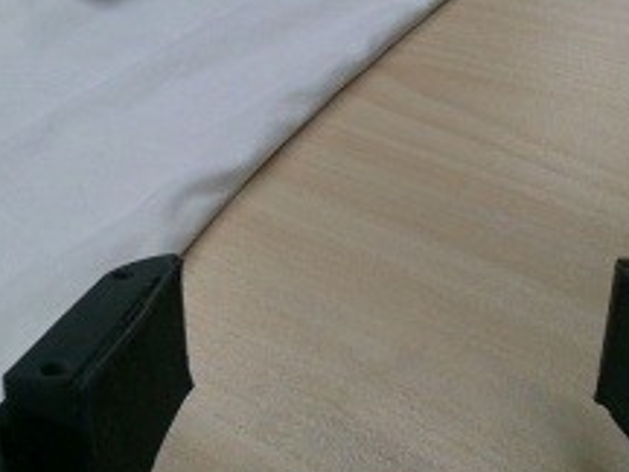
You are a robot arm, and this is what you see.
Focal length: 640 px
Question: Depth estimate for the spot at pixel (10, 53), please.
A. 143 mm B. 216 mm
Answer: B. 216 mm

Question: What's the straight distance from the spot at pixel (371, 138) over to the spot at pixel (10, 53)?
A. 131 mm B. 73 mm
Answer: A. 131 mm

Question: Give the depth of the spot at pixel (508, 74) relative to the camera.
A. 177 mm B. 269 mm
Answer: A. 177 mm

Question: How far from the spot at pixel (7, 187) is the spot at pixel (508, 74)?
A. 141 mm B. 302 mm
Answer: A. 141 mm

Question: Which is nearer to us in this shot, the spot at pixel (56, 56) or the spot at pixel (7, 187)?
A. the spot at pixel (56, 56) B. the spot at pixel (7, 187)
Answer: B. the spot at pixel (7, 187)

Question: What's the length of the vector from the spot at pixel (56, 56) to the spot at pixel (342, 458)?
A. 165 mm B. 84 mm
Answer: A. 165 mm

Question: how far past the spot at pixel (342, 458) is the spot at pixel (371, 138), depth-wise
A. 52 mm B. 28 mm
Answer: A. 52 mm

